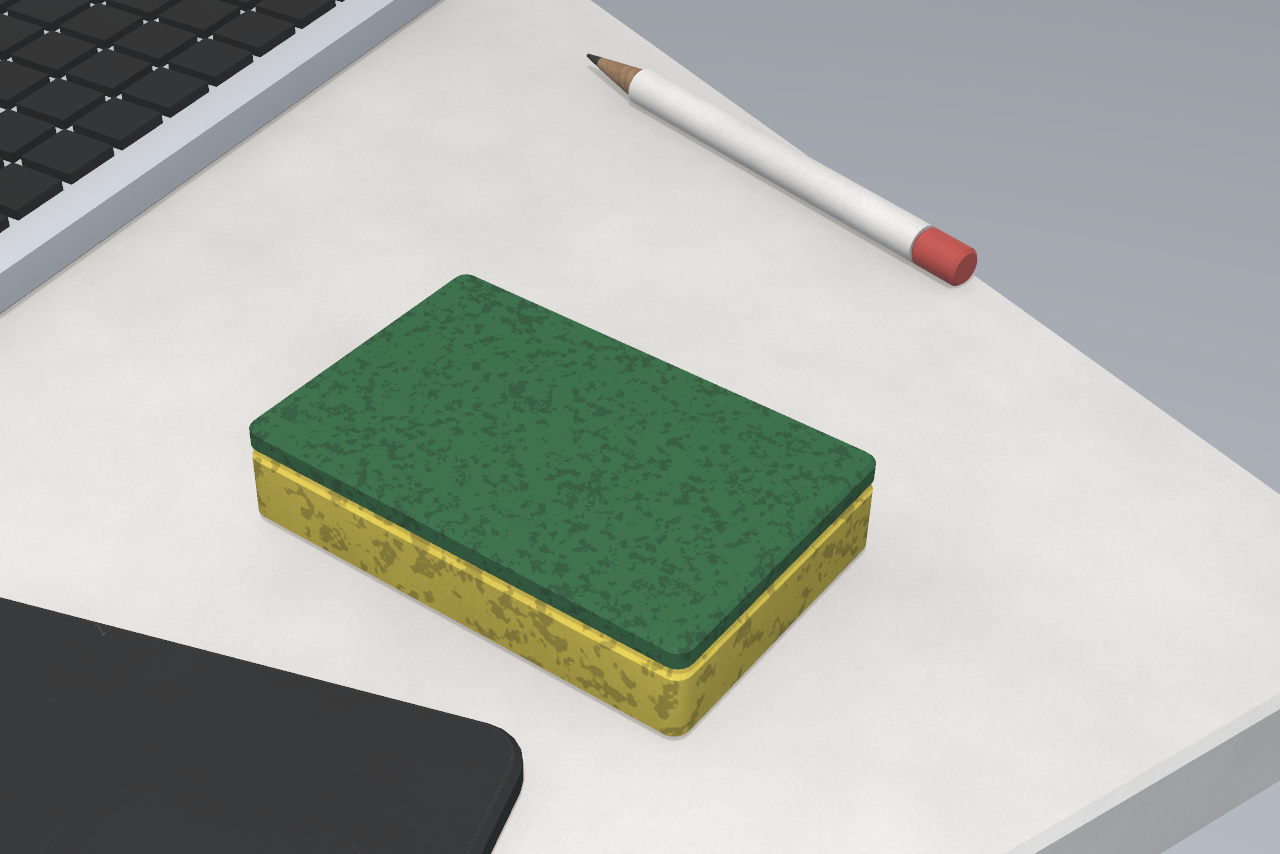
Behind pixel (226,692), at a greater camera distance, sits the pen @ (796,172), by 0.148 metres.
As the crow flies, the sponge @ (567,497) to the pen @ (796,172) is 0.160 metres.
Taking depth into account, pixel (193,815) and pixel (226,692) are 0.030 metres apart.
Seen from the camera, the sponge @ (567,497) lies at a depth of 0.413 metres.
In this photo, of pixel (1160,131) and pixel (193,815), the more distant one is pixel (1160,131).
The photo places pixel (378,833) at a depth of 0.367 metres.
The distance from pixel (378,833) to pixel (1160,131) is 1.682 metres.
